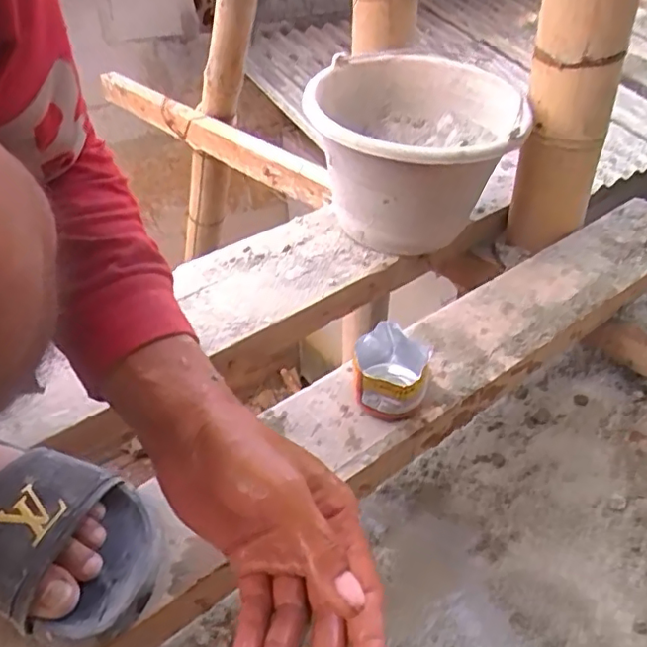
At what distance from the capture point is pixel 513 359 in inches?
21.84

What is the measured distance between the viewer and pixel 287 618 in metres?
0.303

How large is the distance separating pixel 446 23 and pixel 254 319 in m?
1.581

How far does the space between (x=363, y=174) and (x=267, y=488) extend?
39.9cm

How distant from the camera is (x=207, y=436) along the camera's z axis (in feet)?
0.964

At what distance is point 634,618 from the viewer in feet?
1.634

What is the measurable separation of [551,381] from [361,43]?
51.4 centimetres

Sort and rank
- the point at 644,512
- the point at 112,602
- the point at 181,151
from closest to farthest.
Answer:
the point at 112,602 → the point at 644,512 → the point at 181,151

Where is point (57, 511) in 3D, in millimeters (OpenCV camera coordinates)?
(-182, 129, 402)

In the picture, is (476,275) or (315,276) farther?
(476,275)

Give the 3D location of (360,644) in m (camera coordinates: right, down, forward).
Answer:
(0.018, 0.154, 0.281)

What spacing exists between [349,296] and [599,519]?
34.1 centimetres

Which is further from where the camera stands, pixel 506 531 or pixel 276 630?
pixel 506 531

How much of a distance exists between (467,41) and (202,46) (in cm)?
88.1

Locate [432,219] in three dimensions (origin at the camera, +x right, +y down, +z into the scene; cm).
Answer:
(11.4, -10.9, 61.2)

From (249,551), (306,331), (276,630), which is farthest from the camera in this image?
(306,331)

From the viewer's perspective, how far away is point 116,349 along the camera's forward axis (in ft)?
1.072

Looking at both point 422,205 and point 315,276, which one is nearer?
point 422,205

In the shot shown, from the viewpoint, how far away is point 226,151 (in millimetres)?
1064

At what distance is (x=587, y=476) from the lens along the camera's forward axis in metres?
0.622

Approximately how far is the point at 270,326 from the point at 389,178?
0.193 meters

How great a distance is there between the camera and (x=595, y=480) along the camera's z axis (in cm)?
61.6

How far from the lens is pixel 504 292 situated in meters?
0.616
